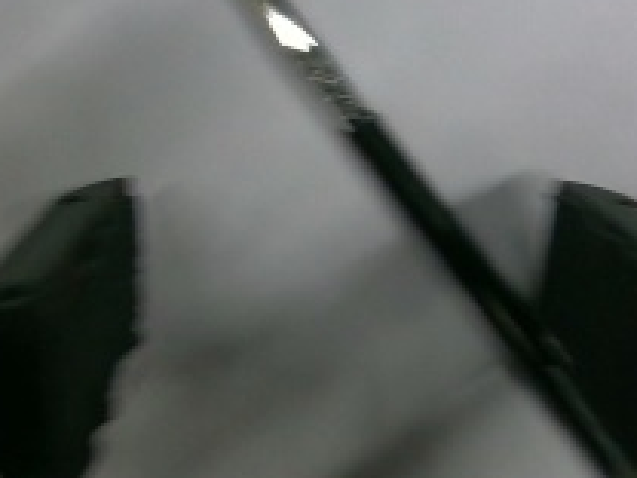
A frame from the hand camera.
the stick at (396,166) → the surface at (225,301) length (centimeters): 3.5
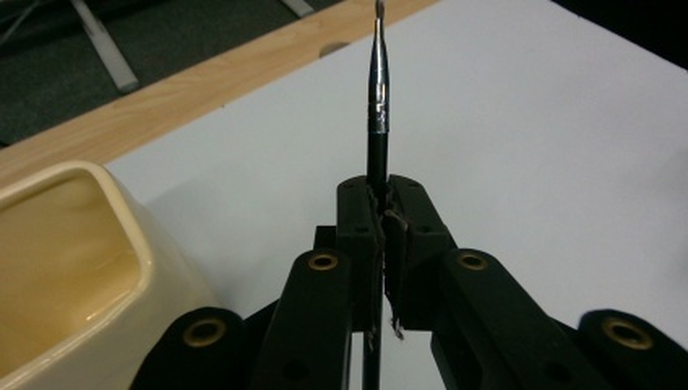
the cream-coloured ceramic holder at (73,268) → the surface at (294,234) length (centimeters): 13.2
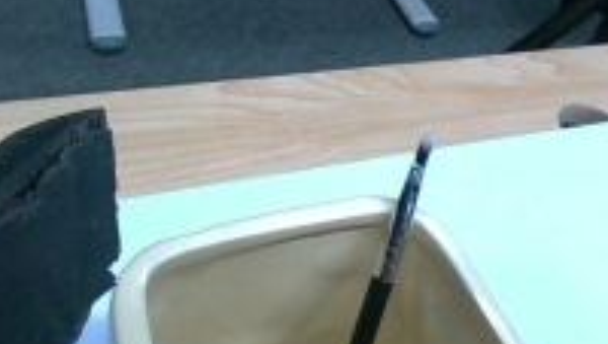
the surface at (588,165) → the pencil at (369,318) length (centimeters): 25.2
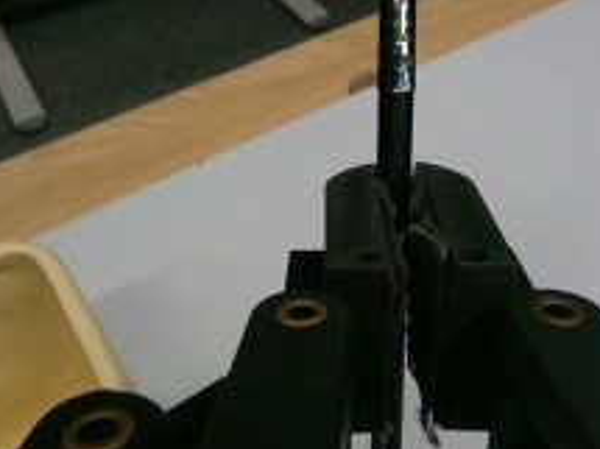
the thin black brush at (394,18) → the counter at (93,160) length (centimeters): 34.3
